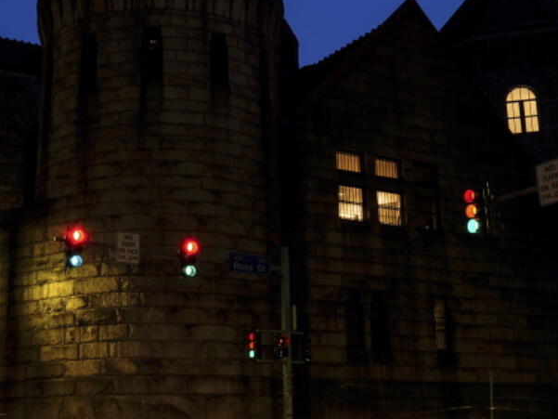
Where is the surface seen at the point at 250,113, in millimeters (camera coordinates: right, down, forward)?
(-1055, -3483, 34731)

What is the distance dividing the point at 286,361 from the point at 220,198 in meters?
7.22

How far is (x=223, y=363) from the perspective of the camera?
31239 millimetres

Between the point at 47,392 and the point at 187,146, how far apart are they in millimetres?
9485

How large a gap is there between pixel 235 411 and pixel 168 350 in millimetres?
2923

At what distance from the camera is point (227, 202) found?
33.0m

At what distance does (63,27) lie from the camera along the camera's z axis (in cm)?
3578

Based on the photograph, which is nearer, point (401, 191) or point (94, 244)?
point (94, 244)

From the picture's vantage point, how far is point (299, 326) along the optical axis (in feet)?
111

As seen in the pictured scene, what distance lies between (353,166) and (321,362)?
26.0 ft

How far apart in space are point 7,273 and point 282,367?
1052 cm

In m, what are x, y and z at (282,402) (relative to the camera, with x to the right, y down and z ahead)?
(0.11, 6.43, 32.07)

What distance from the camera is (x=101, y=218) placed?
3236cm

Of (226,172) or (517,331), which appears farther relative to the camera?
(517,331)

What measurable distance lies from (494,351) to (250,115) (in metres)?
13.8

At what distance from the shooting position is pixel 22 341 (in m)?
32.8

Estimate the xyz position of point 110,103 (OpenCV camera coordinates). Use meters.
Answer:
(-5.95, -3.75, 33.56)

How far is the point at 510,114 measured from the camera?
55873 mm

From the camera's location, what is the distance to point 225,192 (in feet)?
108

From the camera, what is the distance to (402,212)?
125 feet
